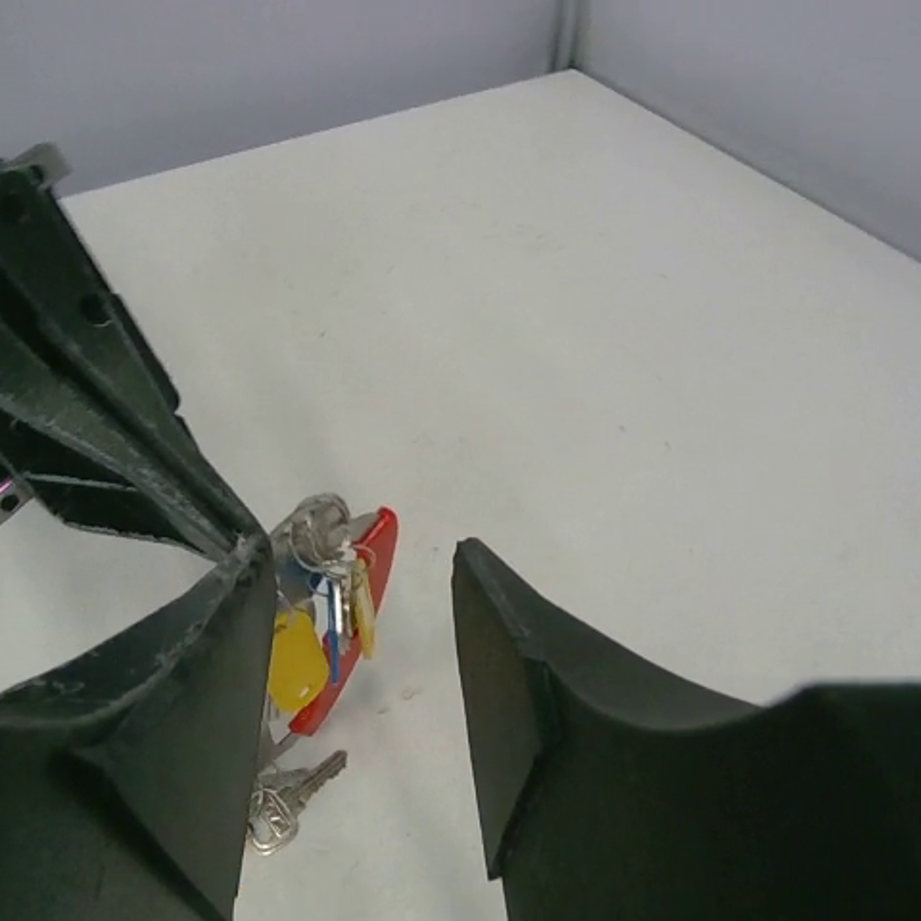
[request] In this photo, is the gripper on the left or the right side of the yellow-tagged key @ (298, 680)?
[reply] right
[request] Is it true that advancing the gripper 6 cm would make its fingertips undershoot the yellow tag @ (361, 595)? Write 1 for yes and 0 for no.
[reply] 0
